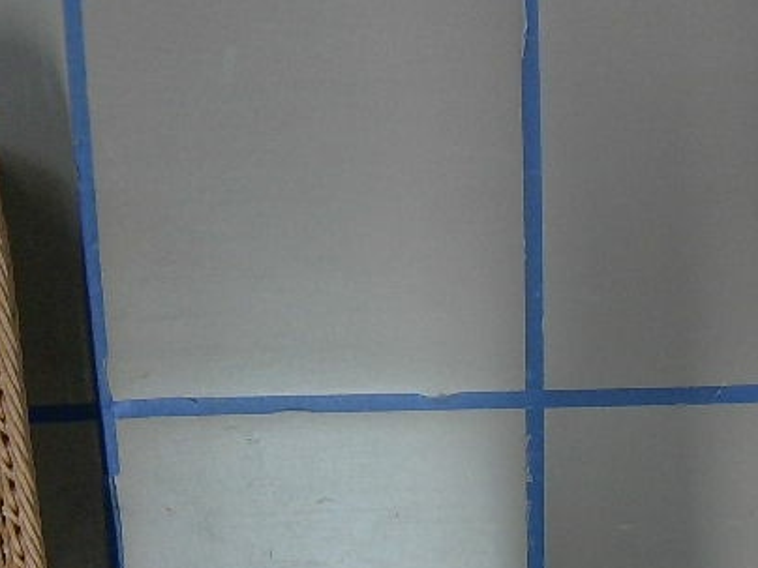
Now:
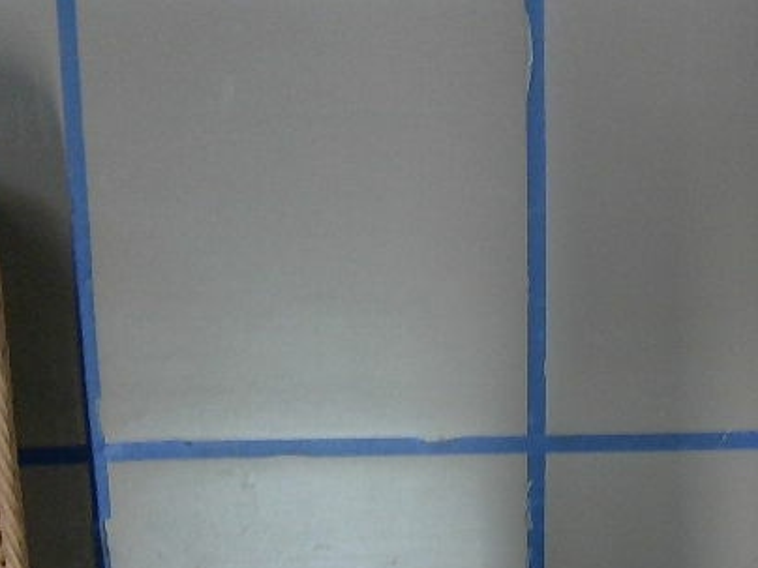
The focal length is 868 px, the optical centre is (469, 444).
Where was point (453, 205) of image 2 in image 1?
[451, 163]
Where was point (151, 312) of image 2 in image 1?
[156, 272]
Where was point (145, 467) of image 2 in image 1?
[153, 424]
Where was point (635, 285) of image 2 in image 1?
[630, 241]
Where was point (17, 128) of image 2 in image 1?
[24, 92]
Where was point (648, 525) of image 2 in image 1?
[644, 478]
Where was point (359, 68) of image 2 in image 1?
[357, 29]
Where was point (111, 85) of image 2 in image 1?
[115, 48]
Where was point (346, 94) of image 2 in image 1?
[345, 55]
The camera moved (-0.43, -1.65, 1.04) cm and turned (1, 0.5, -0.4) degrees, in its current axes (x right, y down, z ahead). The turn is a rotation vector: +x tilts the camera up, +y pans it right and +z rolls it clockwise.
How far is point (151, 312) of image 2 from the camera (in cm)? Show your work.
Same point in image 1: (156, 272)
Lens distortion: small
Without the rotation = (156, 272) rotated by (-1, -0.5, 0.4) degrees = (150, 285)
Parallax in y = 285 - 312 = -27 px
Pixels from centre = 285 - 444 = -159 px
Depth = (focal length * move down - pixels from centre * move ahead) / parallax = (868 * (-1.65) - (-159) * 1.04) / (-27) = (-1432.2 - (-165.36)) / (-27) = -1266.84 / (-27) = 46.9 cm
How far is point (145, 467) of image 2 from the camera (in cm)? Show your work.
Same point in image 1: (153, 424)
Lens distortion: small
Without the rotation = (153, 424) rotated by (-1, -0.5, 0.4) degrees = (145, 437)
Parallax in y = 437 - 467 = -30 px
Pixels from centre = 437 - 444 = -7 px
Depth = (focal length * move down - pixels from centre * move ahead) / parallax = (868 * (-1.65) - (-7) * 1.04) / (-30) = (-1432.2 - (-7.28)) / (-30) = -1424.92 / (-30) = 47.5 cm
